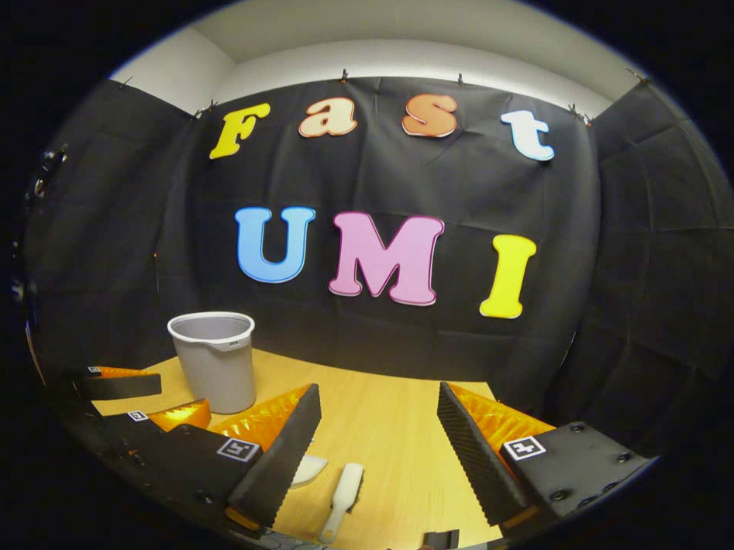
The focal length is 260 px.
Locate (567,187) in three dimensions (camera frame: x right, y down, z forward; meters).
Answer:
(0.753, -0.385, 0.653)

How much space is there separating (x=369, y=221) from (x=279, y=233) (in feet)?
1.12

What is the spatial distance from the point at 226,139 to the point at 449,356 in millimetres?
1449

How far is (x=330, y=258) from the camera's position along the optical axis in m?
0.86

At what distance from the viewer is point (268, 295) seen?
930mm

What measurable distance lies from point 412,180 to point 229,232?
0.77 meters

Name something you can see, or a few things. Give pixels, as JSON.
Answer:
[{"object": "small broom", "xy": [342, 492]}]

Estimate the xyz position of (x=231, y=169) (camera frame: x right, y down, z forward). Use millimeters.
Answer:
(-608, -540, 901)

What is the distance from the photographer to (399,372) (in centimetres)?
86.1

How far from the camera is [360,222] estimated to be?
82.3 cm

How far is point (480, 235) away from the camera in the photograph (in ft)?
2.46

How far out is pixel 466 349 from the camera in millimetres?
797

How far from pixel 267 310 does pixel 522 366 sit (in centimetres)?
104.1

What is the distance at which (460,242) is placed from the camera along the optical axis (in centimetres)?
76.7

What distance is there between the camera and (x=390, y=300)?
2.738ft
